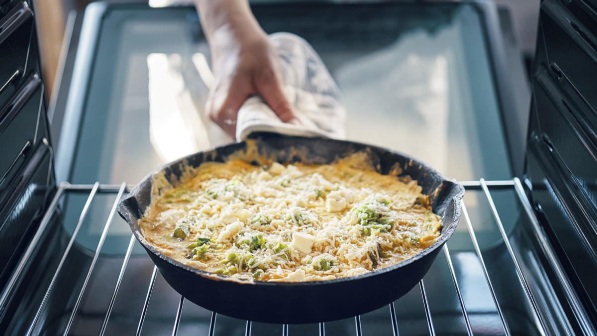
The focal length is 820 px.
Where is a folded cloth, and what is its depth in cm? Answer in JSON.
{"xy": [299, 93], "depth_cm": 90.6}
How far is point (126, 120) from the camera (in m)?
0.910
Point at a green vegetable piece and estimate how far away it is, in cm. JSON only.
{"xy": [372, 219], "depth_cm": 69.2}
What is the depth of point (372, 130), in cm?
91.8
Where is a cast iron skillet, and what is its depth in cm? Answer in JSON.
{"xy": [313, 291], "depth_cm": 57.1}
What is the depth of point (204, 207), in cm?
72.5
